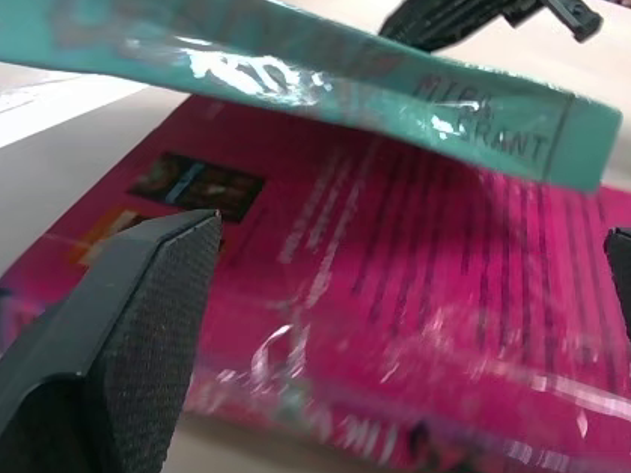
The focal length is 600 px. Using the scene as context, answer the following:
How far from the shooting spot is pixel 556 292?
0.18 meters

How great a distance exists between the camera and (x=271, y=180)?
0.657ft

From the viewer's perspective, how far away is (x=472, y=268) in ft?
0.59

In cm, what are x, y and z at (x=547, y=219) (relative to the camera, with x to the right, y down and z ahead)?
(8.3, -0.6, 20.8)

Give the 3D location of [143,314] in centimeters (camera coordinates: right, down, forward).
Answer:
(-2.0, 0.9, 7.1)

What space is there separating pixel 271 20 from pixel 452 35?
5.59 inches

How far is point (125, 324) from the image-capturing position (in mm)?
67

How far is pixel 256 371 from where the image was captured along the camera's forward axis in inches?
5.86

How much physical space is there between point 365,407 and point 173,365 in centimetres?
7.5

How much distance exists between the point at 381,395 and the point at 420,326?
0.078 ft

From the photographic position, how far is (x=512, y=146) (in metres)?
0.19

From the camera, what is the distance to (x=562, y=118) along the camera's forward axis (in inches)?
7.70

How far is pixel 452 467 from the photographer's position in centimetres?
14.8

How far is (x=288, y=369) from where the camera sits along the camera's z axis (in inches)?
5.87

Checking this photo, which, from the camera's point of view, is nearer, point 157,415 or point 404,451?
point 157,415

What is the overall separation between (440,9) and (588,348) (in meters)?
0.17

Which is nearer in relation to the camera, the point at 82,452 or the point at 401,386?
the point at 82,452

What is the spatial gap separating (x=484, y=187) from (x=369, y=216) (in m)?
0.05

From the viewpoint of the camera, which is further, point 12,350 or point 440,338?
point 440,338

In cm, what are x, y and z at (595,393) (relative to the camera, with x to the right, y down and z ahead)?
(7.2, 4.1, 15.0)

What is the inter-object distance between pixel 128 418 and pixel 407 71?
5.55 inches
